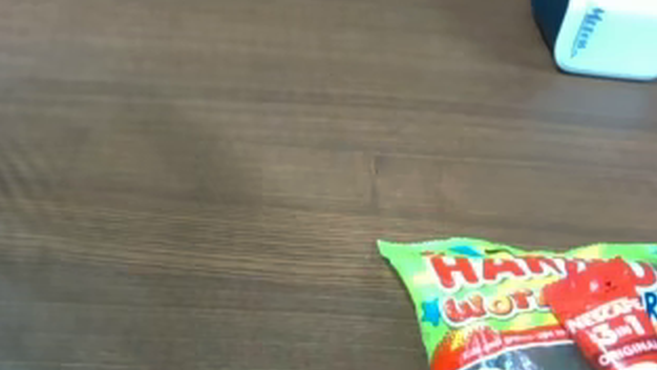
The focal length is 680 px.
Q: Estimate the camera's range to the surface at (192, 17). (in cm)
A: The surface at (192, 17) sits about 49.0 cm away.
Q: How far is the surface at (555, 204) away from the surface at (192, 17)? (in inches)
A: They're about 10.8 in apart.
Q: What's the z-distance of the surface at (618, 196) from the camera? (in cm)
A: Roughly 40.8 cm from the viewpoint.
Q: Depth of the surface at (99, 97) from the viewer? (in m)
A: Roughly 0.406 m.
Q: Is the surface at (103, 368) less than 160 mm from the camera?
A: no
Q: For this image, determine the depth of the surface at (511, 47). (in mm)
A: I'd estimate 521 mm.
